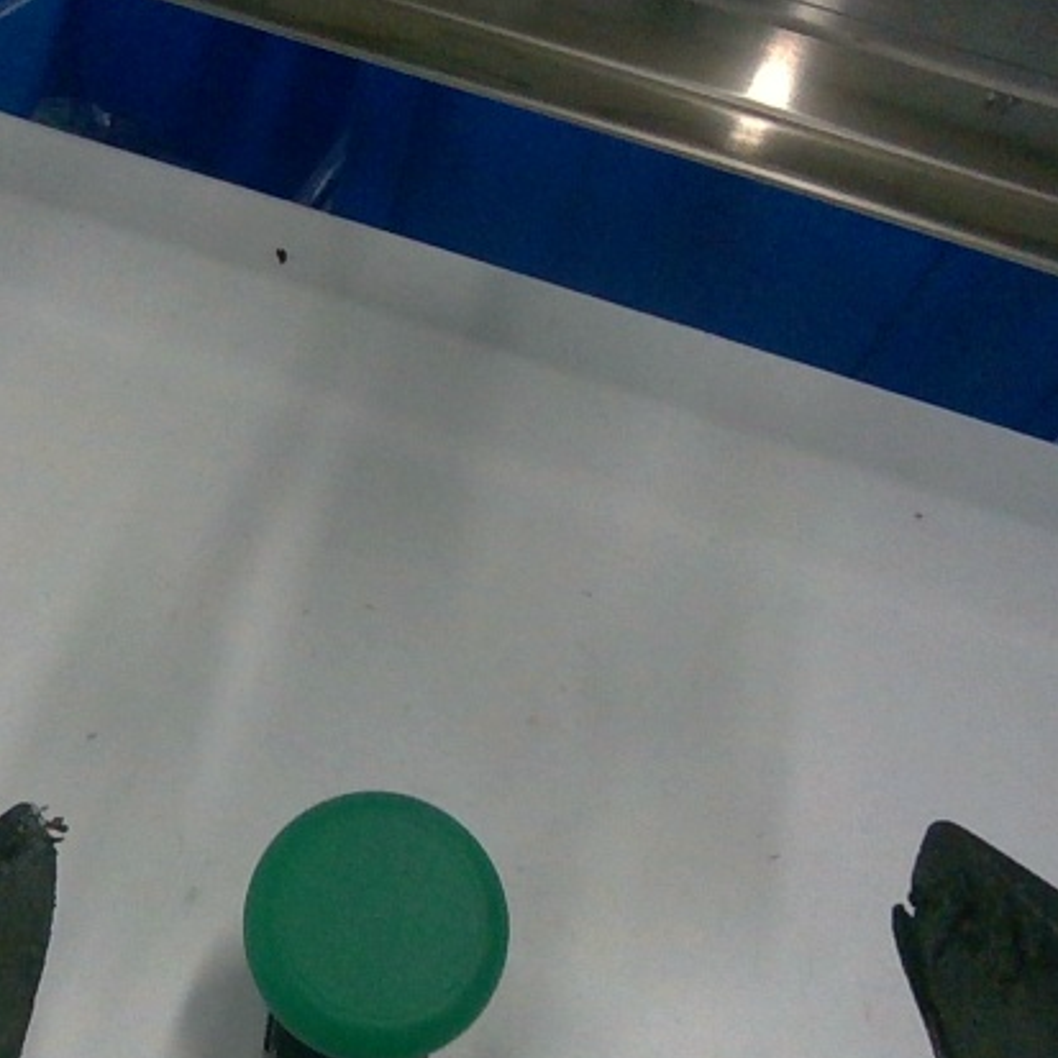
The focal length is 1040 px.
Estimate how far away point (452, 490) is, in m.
0.281
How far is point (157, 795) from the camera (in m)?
0.228
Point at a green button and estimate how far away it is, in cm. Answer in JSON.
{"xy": [375, 920], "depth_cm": 14.4}
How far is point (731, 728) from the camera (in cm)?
25.5
